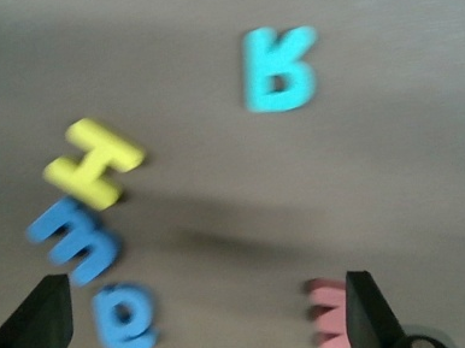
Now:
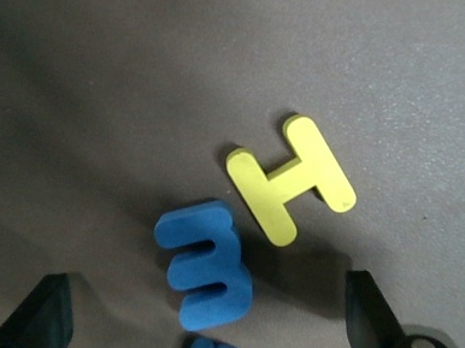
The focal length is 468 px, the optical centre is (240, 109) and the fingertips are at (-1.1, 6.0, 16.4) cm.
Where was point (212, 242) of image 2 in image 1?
[75, 222]
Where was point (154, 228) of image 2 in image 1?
[27, 231]
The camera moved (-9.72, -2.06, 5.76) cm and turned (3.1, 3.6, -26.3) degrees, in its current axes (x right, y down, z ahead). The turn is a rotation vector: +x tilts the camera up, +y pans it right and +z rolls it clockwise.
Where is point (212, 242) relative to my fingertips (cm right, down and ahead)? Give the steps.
Match in image 1: (75, 222)
Lens distortion: small
Corrected for the turn = (75, 222) rotated by (-3.1, -3.6, 26.3) degrees = (0, 156)
Disparity in x = 0 − 212 = -212 px
Pixels from centre = 0 − 240 = -240 px
Depth = (focal length × move right − pixels from centre × move ahead) / disparity = (468 × (-9.72) − (-240) × 5.76) / (-212) = (-4548.96 − (-1382.4)) / (-212) = -3166.56 / (-212) = 14.9 cm
Right of the camera = (x − centre x) × depth / focal length = (212 − 240) × 14.9 / 468 = -0.9 cm
Down from the camera = (y − centre y) × depth / focal length = (242 − 109) × 14.9 / 468 = 4.2 cm
Offset = (right, down, depth) − fingertips = (-0.9, 4.2, 14.9) − (-1.1, 6.0, 16.4) = (0.2, -1.8, -1.5) cm
Would the fingertips close on that exact spot? no
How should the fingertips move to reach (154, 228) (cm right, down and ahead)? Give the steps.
Match in image 1: (27, 231)
Lens distortion: small
Corrected for the turn = (27, 231) rotated by (-3.1, -3.6, 26.3) degrees = (-51, 143)
Disparity in x = -51 − 154 = -205 px
Pixels from centre = -51 − 240 = -291 px
Depth = (focal length × move right − pixels from centre × move ahead) / disparity = (468 × (-9.72) − (-291) × 5.76) / (-205) = (-4548.96 − (-1676.16)) / (-205) = -2872.8 / (-205) = 14.0 cm
Right of the camera = (x − centre x) × depth / focal length = (154 − 240) × 14.0 / 468 = -2.6 cm
Down from the camera = (y − centre y) × depth / focal length = (228 − 109) × 14.0 / 468 = 3.6 cm
Offset = (right, down, depth) − fingertips = (-2.6, 3.6, 14.0) − (-1.1, 6.0, 16.4) = (-1.5, -2.4, -2.4) cm
Would the fingertips close on that exact spot? no
